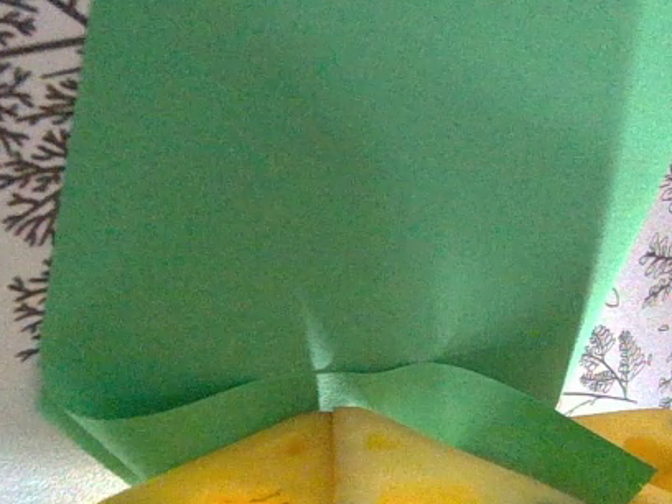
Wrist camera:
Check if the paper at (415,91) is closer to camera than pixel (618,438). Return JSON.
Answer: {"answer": true}
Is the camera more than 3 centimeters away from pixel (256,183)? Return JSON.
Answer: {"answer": true}
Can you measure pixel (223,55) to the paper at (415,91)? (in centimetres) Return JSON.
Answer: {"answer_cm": 2.6}
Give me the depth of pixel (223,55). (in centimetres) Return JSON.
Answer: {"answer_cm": 6.3}
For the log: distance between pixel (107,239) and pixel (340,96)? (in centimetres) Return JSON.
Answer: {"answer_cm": 3.0}
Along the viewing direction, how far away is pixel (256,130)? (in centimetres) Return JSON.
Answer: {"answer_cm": 6.9}
